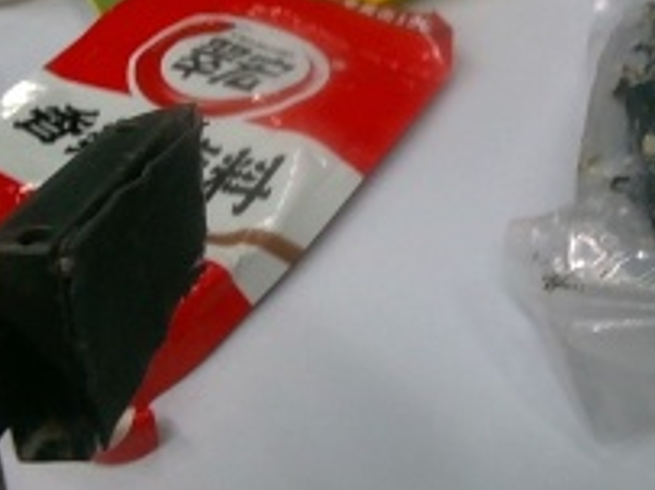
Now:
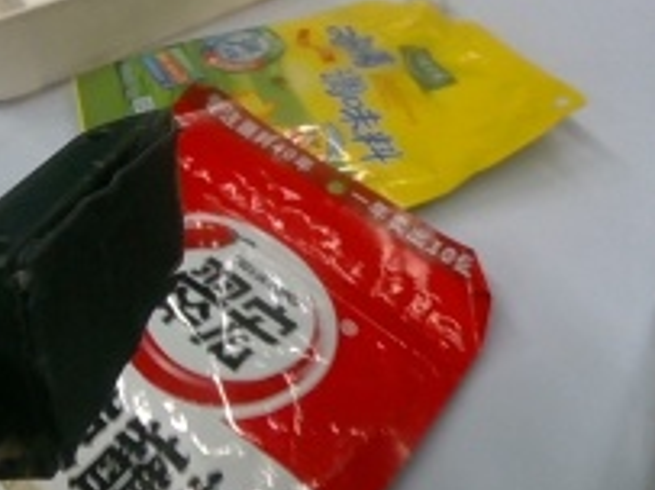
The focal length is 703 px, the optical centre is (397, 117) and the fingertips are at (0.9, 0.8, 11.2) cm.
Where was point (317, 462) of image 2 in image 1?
[326, 135]
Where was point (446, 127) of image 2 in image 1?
out of view
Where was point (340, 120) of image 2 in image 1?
out of view
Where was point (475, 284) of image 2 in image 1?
[438, 33]
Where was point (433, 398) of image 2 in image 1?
[415, 98]
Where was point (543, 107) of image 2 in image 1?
out of view
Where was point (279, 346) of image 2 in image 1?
[282, 77]
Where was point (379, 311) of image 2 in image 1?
[361, 55]
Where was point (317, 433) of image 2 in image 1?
[323, 120]
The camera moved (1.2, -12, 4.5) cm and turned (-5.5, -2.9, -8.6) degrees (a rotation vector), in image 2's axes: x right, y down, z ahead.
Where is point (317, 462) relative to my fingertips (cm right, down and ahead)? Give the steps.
Same point in image 1: (326, 135)
Lens distortion: small
Corrected for the turn = (326, 135) rotated by (5.5, 2.9, 8.6) degrees = (365, 60)
Parallax in y = 60 - 462 = -402 px
Pixels from centre = 60 - 117 = -57 px
Depth = (focal length · move down - pixels from centre · move ahead) / parallax = (703 · (-12) - (-57) · 4.5) / (-402) = (-8436 - (-256.5)) / (-402) = -8179.5 / (-402) = 20.3 cm
Right of the camera = (x - centre x) · depth / focal length = (317 - 397) · 20.3 / 703 = -2.3 cm
Down from the camera = (y - centre y) · depth / focal length = (462 - 117) · 20.3 / 703 = 10.0 cm
From the fingertips = (right, down, depth) - fingertips = (-2.3, 10.0, 20.3) - (0.9, 0.8, 11.2) = (-3.2, 9.2, 9.1) cm
Would the fingertips close on that exact spot? no
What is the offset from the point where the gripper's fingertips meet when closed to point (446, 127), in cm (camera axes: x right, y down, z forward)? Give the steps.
Same point in image 1: out of view, so can't triangulate
Depth ≈ 31.3 cm
Right of the camera = (x - centre x) · depth / focal length = (446 - 397) · 31.3 / 703 = 2.2 cm
Down from the camera = (y - centre y) · depth / focal length = (127 - 117) · 31.3 / 703 = 0.4 cm
From the fingertips = (right, down, depth) - fingertips = (2.2, 0.4, 31.3) - (0.9, 0.8, 11.2) = (1.3, -0.4, 20.1) cm
Would the fingertips close on that exact spot? no
